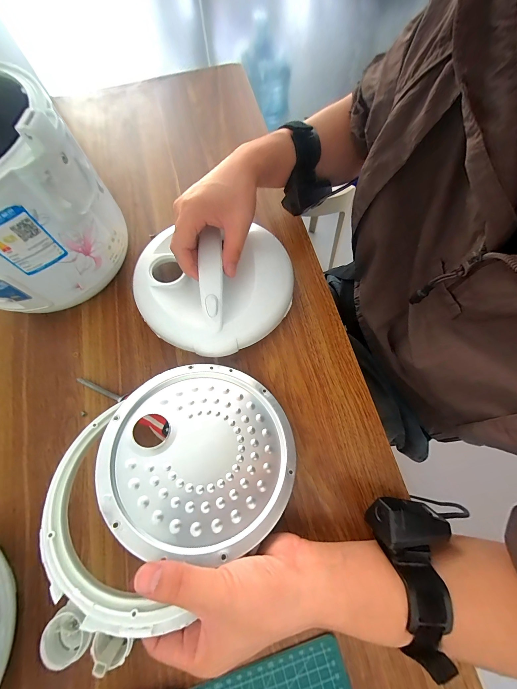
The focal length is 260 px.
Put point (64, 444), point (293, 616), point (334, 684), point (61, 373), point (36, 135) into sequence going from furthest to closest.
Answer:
point (61, 373), point (64, 444), point (334, 684), point (36, 135), point (293, 616)

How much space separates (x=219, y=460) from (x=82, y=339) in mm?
249

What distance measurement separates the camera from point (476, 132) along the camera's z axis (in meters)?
0.154

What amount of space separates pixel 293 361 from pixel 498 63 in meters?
0.276

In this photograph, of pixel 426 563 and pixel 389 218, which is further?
pixel 389 218

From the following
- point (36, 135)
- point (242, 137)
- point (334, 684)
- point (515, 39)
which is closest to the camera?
point (515, 39)

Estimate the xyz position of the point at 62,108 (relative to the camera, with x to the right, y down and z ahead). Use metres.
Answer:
(-0.396, -0.477, 0.534)

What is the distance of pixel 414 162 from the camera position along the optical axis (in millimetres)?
227

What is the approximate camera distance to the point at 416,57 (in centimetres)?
20.7

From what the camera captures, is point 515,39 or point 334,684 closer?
point 515,39

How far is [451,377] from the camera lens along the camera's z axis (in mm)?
245

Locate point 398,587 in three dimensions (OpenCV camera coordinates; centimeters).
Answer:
(11.1, 19.2, 20.9)

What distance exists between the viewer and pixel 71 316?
0.356 m

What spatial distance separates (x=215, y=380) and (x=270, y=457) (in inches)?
4.06

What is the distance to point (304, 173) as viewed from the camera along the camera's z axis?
0.342m

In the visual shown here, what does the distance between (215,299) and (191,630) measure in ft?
0.918

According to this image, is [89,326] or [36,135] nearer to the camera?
[36,135]

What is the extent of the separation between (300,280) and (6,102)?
1.210 feet

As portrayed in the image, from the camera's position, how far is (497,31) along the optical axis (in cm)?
14.6

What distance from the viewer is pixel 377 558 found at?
226 millimetres

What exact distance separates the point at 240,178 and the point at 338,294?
0.868 ft

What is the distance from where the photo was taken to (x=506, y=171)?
0.498ft

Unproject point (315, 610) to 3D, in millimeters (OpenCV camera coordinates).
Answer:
(40, 188, 187)
